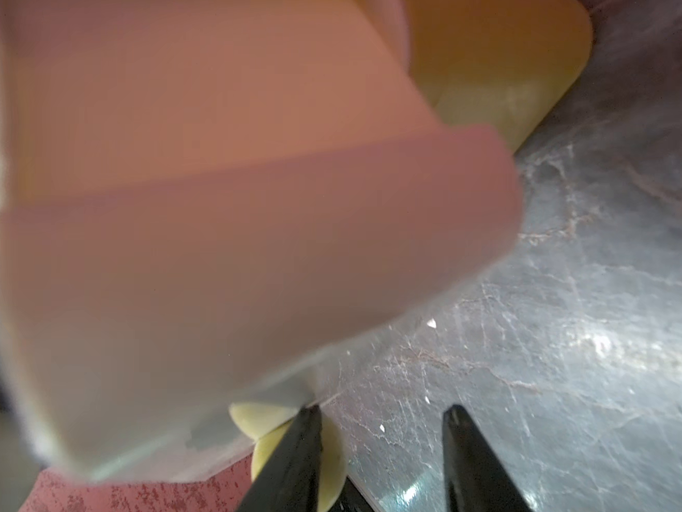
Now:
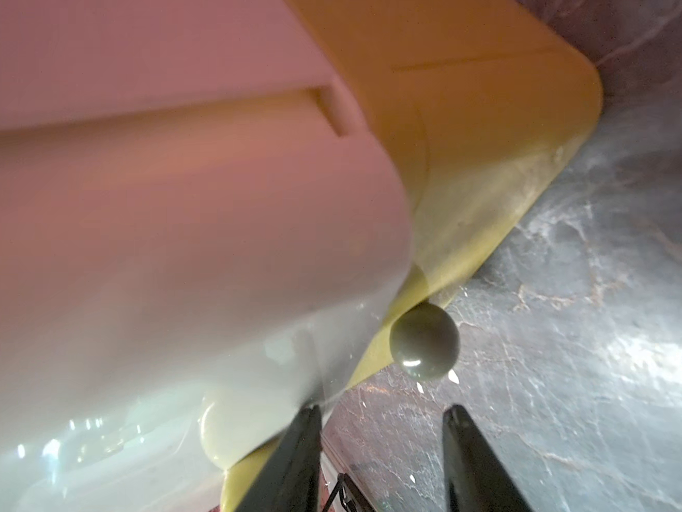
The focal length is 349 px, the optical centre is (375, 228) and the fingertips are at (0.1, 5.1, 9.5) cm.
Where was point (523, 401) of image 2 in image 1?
[496, 336]
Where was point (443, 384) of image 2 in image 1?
[421, 330]
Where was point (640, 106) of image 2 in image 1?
[622, 51]
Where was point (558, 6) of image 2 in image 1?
out of view
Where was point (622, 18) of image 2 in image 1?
out of view
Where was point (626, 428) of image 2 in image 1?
[585, 347]
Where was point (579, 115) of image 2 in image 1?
[572, 54]
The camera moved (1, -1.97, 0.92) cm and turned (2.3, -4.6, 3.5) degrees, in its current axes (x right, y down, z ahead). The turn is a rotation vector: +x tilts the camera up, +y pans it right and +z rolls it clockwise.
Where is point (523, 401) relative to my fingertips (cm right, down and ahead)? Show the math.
In image 1: (496, 336)
Lens distortion: small
Corrected for the turn = (496, 336) rotated by (-2.3, 4.6, -3.5) degrees = (537, 347)
Parallax in y = 347 - 401 = -54 px
Pixels from centre = 347 - 228 = 119 px
Depth = (focal length * move down - pixels from centre * move ahead) / parallax = (349 * (-1.97) - 119 * 0.92) / (-54) = (-687.53 - 109.48) / (-54) = -797.01 / (-54) = 14.8 cm
Right of the camera ≈ 6.3 cm
Down from the camera ≈ 6.8 cm
From the fingertips = (right, down, depth) - fingertips = (6.3, 6.8, 14.8) - (0.1, 5.1, 9.5) = (6.2, 1.7, 5.3) cm
Between the fingers? no
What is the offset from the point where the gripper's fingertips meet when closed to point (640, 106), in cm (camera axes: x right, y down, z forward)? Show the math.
In image 1: (622, 51)
Lens distortion: small, but non-square pixels can throw off triangulation
Depth ≈ 8.8 cm
Right of the camera ≈ 6.8 cm
Down from the camera ≈ -2.9 cm
From the fingertips = (right, down, depth) - fingertips = (6.8, -2.9, 8.8) - (0.1, 5.1, 9.5) = (6.7, -8.0, -0.7) cm
Between the fingers? no
